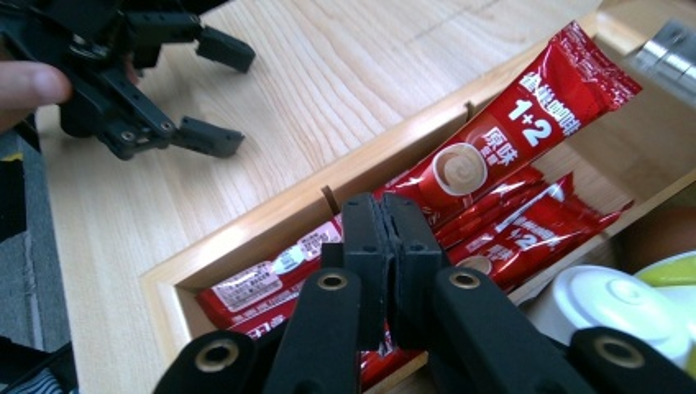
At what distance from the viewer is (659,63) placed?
0.478ft

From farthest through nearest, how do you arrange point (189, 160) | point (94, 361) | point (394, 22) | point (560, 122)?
point (394, 22), point (189, 160), point (94, 361), point (560, 122)

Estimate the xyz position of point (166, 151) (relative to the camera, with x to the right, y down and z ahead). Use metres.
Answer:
(-0.133, -0.033, 0.262)

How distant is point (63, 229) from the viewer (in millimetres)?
245

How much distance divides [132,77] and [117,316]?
0.153 meters

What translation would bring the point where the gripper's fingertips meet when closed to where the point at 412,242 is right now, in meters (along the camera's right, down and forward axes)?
(0.006, 0.004, -0.032)

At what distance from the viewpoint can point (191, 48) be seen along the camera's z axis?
312 millimetres

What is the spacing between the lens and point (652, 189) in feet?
0.568

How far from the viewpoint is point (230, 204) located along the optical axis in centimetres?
23.2

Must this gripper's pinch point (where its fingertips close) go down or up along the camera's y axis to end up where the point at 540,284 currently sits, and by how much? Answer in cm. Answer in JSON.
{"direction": "down", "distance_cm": 2.2}

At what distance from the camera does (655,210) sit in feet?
0.498

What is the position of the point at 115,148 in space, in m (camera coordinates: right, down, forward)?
(-0.130, -0.027, 0.199)

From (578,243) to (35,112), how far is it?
15.52 inches

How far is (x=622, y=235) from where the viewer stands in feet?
0.530

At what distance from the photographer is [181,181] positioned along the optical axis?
0.813 ft

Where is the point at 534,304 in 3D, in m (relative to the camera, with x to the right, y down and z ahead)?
(0.066, 0.038, 0.125)

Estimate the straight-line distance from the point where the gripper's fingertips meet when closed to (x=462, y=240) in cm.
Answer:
5.3

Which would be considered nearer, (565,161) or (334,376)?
(334,376)

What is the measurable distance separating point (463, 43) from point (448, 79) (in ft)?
0.122

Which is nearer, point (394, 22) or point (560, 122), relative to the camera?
point (560, 122)

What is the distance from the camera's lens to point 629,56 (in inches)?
5.91

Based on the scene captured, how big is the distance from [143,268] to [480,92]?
0.216m

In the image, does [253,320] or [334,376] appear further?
[253,320]

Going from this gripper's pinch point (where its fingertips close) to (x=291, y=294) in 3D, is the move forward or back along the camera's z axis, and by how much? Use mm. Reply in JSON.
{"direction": "forward", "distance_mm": 33}

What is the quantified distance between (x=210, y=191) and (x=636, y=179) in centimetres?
24.5

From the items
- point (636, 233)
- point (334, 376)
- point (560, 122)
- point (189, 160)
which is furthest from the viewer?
point (189, 160)

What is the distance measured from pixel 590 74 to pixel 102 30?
241 mm
